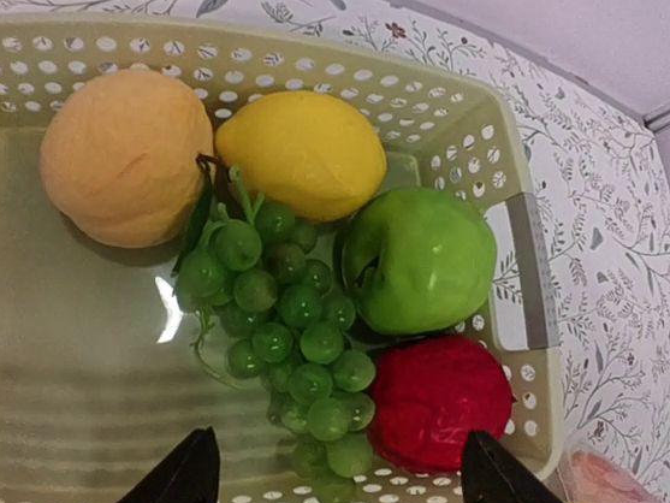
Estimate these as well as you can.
**The spot at pixel 288,234 is it farther from camera than the spot at pixel 187,137?**
yes

**Identify whichever of the spot at pixel 378,24 and the spot at pixel 129,214 lies farther from the camera.**
the spot at pixel 378,24

**The spot at pixel 427,52 — depth?**
approx. 31.0 cm

**How far away from the viewer does the spot at pixel 205,129 sit?**
approx. 16.0 cm

**Quick one: depth of the spot at pixel 169,388?**
approx. 18.1 cm

